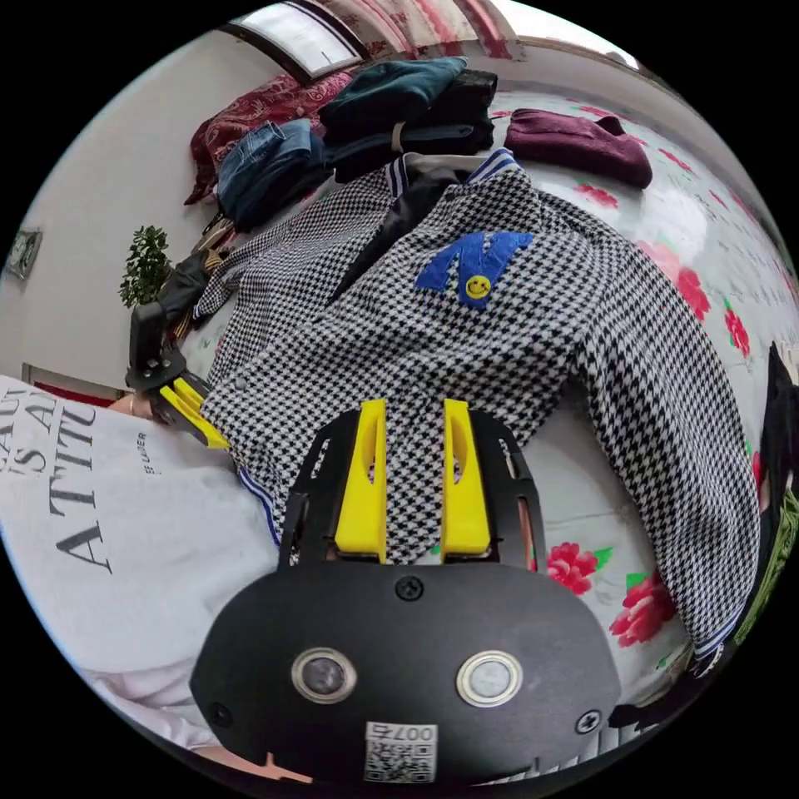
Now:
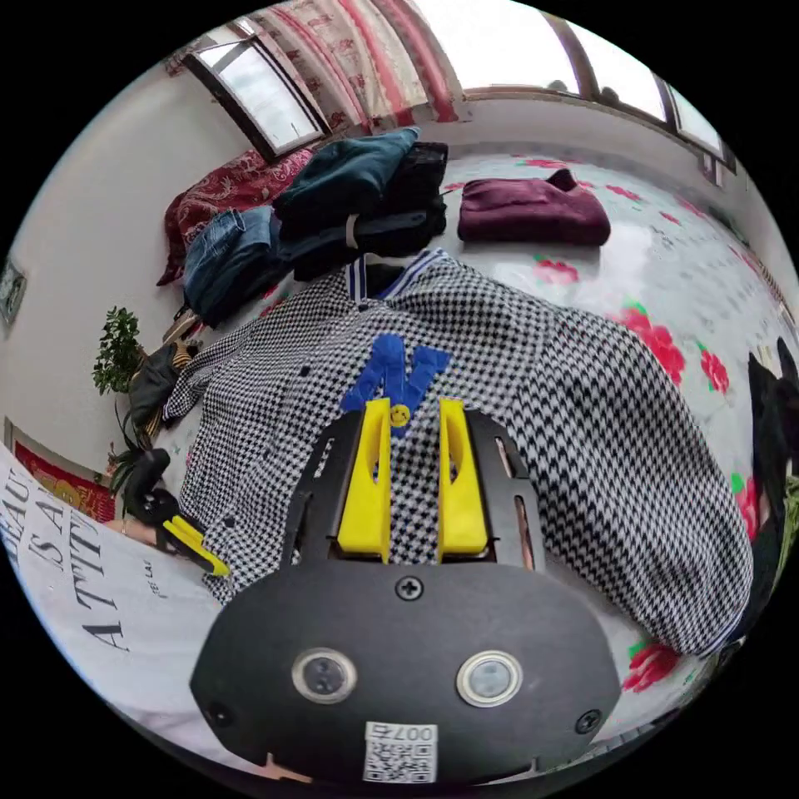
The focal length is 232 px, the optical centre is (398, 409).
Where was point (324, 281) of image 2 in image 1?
[367, 178]
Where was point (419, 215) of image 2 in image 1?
[467, 128]
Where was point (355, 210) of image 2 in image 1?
[402, 119]
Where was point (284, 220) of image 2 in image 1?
[328, 126]
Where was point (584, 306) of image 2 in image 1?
[620, 231]
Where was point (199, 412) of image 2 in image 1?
[232, 303]
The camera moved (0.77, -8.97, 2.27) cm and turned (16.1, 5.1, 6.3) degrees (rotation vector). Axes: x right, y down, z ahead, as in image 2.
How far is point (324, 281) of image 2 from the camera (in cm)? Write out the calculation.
In image 1: (367, 178)
Lens distortion: too large to triangulate
Depth ≈ 39.5 cm
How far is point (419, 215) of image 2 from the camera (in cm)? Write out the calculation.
In image 1: (467, 128)
Lens distortion: too large to triangulate
Depth ≈ 36.2 cm
